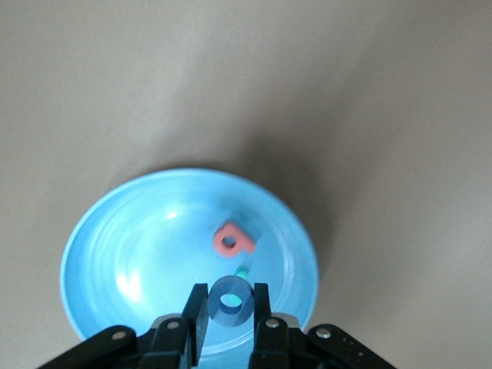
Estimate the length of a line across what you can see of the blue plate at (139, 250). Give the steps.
Actual size ≈ 18.3 cm
Edge pixels: (63, 258), (311, 244)
Size in pixels = √((311 − 63)² + (258 − 244)²) = 248 px
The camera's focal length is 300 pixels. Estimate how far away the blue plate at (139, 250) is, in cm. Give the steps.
Depth = focal length × actual size / size in pixels = 300 × 18.3 / 248 = 22.1 cm
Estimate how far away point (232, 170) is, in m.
0.235
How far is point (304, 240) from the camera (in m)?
0.226
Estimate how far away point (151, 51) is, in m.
0.208
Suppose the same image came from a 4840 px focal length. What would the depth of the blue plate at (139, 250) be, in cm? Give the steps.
Depth = focal length × actual size / size in pixels = 4840 × 18.3 / 248 = 357.1 cm
